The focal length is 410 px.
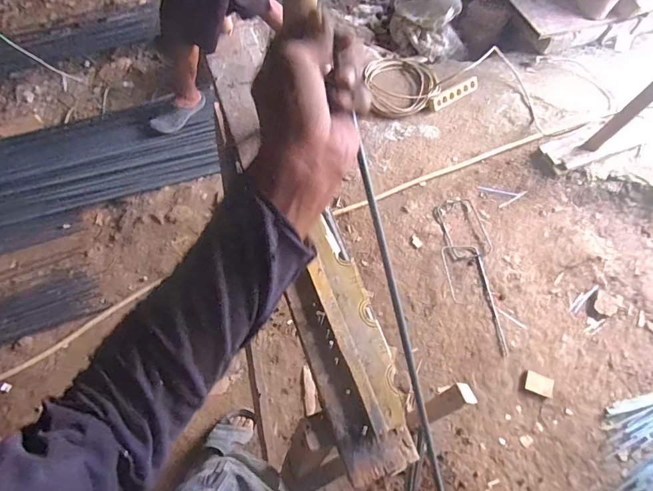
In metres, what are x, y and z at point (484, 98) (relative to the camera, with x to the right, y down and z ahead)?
(0.842, -0.785, 2.177)

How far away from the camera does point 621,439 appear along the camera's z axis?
4.767 feet

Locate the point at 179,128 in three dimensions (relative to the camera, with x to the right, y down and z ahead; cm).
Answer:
(-71.3, -56.7, 197.6)

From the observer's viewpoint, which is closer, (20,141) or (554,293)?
(554,293)

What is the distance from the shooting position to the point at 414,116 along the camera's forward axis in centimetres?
209.5

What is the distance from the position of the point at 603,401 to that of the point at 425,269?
2.692ft

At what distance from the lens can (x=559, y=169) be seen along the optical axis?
1.974 metres

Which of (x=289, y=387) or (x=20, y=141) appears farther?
(x=20, y=141)

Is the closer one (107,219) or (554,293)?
(554,293)

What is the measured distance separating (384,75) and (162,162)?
1228 millimetres

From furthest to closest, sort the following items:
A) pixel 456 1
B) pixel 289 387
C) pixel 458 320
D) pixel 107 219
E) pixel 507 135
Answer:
pixel 456 1 > pixel 507 135 > pixel 107 219 > pixel 458 320 > pixel 289 387

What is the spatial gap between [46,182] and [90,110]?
572mm

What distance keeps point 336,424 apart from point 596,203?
1.844m

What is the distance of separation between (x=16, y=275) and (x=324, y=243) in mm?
1699

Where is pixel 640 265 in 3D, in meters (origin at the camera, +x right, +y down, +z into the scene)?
(1.397, 0.087, 1.811)

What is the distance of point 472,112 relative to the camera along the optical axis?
2129mm

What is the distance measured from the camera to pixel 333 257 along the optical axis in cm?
80.9

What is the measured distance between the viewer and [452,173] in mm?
1944

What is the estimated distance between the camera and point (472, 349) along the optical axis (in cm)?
157.7

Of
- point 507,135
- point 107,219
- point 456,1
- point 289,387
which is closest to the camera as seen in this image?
point 289,387

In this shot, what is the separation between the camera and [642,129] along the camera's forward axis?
199.7cm

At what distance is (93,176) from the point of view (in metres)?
2.006

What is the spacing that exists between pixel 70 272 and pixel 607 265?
7.681 ft
